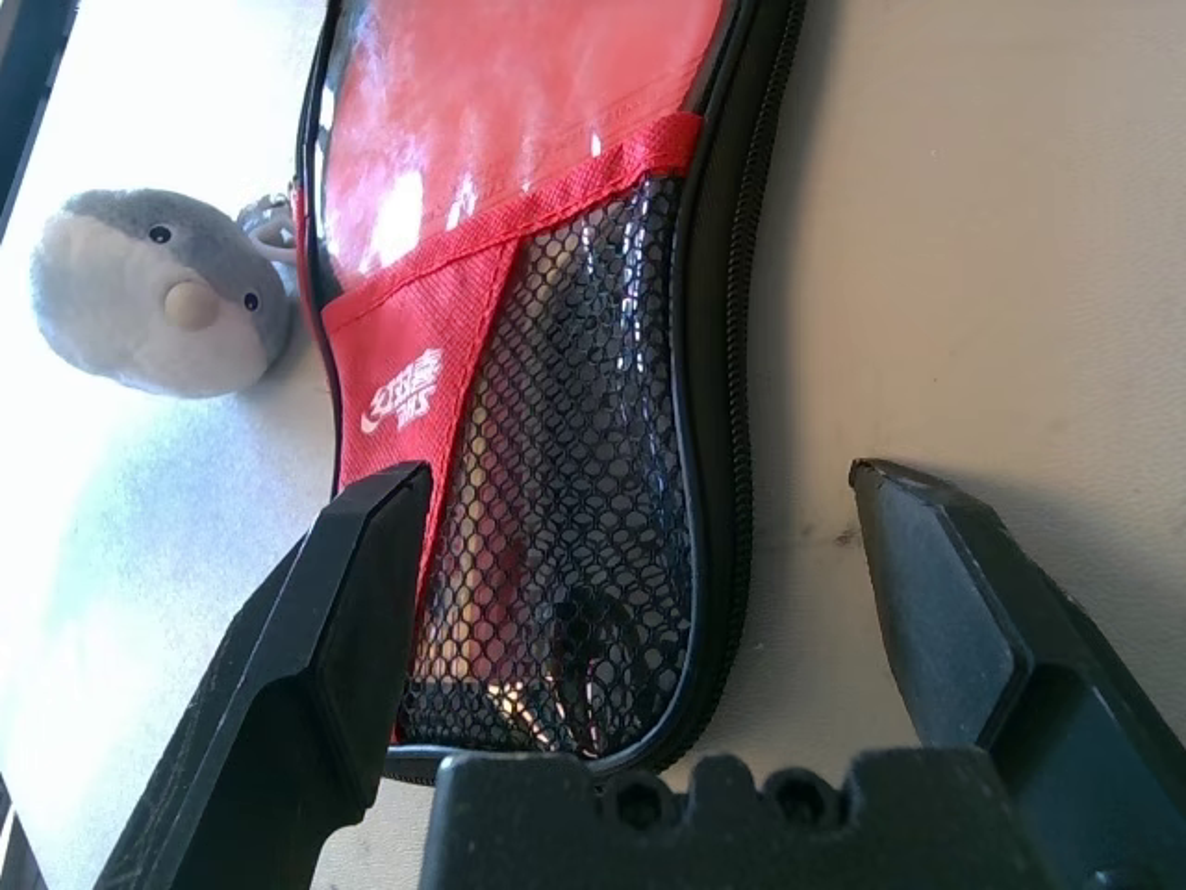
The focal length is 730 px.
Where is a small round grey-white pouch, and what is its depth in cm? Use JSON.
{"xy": [160, 295], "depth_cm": 22.6}
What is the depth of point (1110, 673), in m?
0.07
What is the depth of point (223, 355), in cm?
24.2
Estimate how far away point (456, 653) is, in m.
0.16
